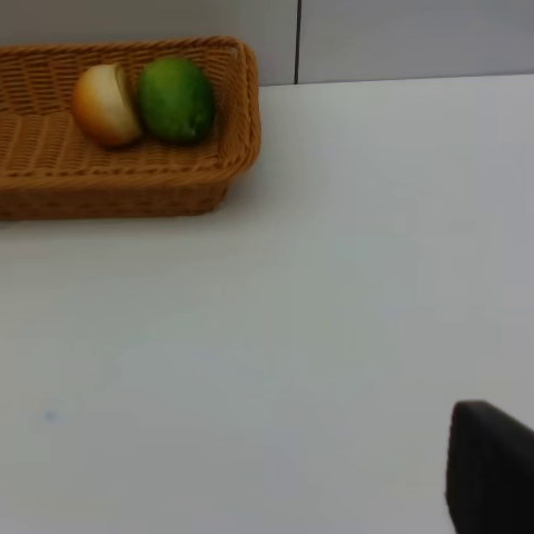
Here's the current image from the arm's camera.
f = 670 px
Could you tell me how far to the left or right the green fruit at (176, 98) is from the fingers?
1.4 centimetres left
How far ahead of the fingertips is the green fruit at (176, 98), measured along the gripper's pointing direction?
approx. 43.5 centimetres
